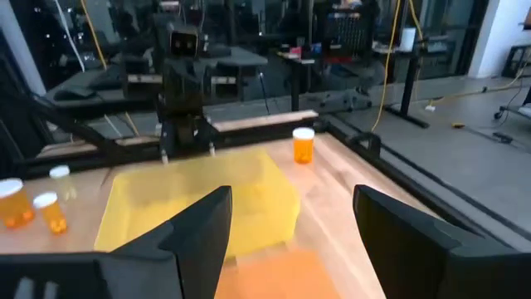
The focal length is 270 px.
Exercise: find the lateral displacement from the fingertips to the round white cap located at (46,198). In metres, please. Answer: 0.34 m to the left
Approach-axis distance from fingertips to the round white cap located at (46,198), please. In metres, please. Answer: 0.24 m
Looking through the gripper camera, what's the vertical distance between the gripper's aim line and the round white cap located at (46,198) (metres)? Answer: 0.15 m down
